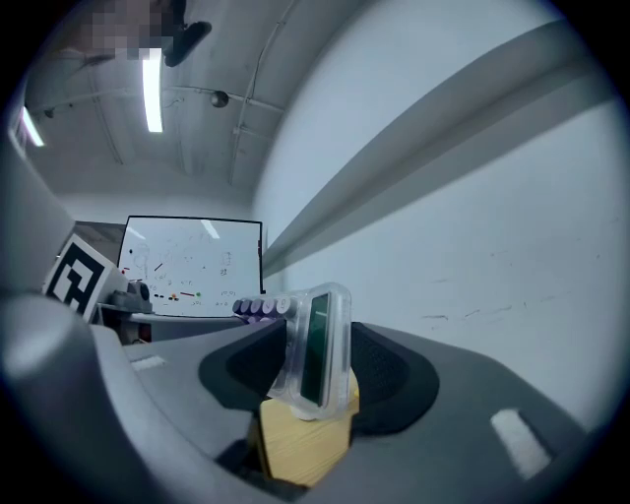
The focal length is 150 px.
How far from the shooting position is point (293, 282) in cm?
105.0

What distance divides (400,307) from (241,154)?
2.460 metres

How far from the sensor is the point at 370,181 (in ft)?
1.657

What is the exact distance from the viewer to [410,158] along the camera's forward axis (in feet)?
1.253

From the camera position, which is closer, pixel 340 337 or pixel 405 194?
pixel 340 337

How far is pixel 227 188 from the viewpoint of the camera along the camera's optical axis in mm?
2321

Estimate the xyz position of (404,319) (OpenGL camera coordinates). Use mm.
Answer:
(262, -212, -387)

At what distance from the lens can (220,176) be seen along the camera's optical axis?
7.492ft

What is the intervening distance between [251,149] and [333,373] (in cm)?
239.2

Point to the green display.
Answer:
(317, 346)

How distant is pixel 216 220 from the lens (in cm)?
101.2

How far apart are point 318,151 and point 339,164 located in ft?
0.662

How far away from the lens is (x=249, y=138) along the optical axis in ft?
5.137

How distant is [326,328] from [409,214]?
0.441 meters

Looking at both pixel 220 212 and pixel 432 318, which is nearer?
pixel 432 318

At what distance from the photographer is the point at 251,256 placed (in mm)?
1056

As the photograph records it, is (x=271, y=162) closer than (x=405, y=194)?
No

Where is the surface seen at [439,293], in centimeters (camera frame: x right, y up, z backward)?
(31.7, -11.6, -31.3)
